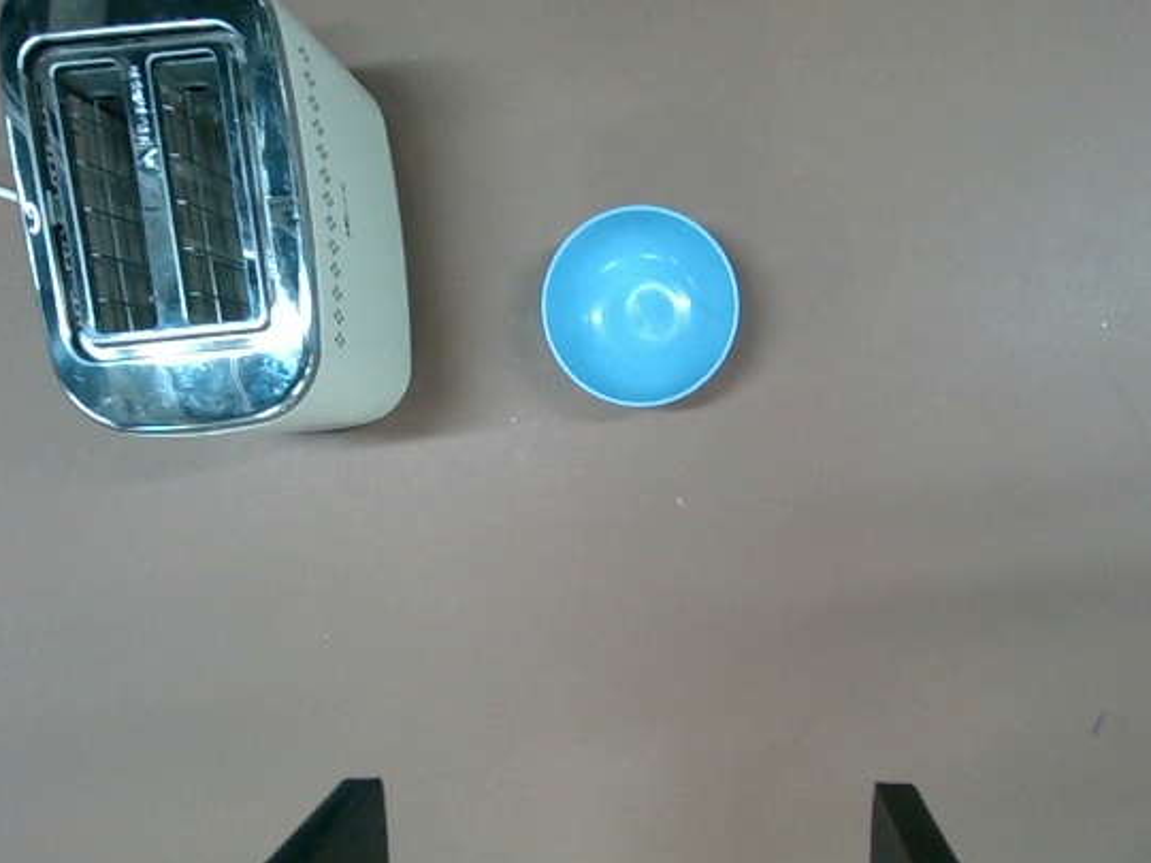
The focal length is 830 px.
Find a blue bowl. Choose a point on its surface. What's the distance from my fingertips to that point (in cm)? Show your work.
Where the fingertips would meet: pixel (628, 832), depth ≈ 16.4 cm
Blue bowl: pixel (638, 297), depth ≈ 60.0 cm
Ahead = object depth - fingertip depth = 60.0 - 16.4 = 43.6 cm
Right of the fingertips ≈ -2.0 cm
Down from the fingertips ≈ -22.4 cm
Distance = sqrt(ahead^2 + right^2 + down^2) = sqrt(43.6^2 + (-2.0)^2 + (-22.4)^2) = 49.1 cm
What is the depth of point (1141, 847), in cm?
66.1
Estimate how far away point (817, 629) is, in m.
0.643
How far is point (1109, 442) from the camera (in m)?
0.622
